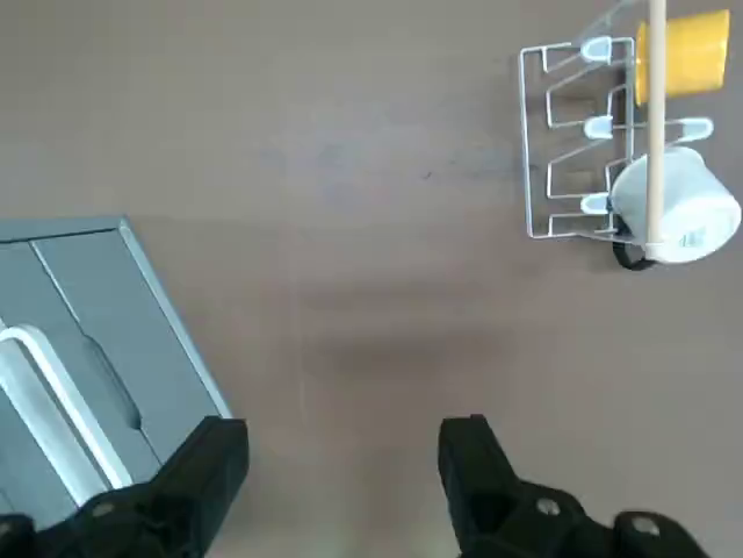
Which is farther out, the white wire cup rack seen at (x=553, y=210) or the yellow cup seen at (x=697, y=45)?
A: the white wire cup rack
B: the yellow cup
A
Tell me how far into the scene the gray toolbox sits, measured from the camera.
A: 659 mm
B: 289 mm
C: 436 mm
C
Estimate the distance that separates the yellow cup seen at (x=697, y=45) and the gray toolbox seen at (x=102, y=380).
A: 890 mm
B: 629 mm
B
